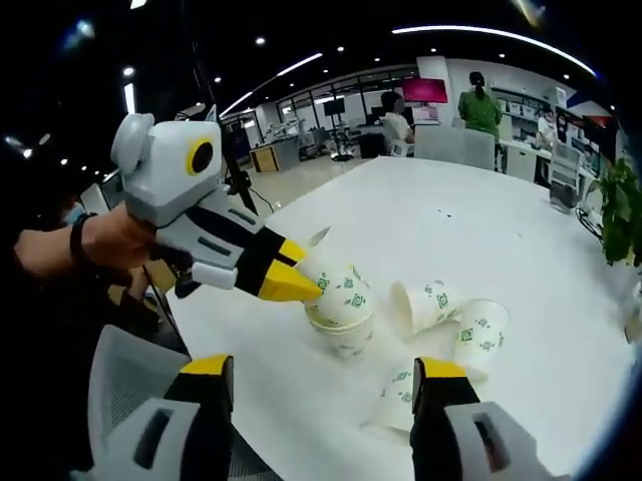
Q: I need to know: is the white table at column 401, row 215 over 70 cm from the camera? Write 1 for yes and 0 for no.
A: 0
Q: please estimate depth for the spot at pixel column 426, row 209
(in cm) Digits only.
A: 50.8
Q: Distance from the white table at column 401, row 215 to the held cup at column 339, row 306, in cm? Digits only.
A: 40.7
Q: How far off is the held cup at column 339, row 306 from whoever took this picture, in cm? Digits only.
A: 17.9
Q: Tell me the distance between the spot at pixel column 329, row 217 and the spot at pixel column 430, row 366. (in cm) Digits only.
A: 51.7
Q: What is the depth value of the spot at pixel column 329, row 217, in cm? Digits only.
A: 57.4
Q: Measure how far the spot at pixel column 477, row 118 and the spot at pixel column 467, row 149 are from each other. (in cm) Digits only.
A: 135.4
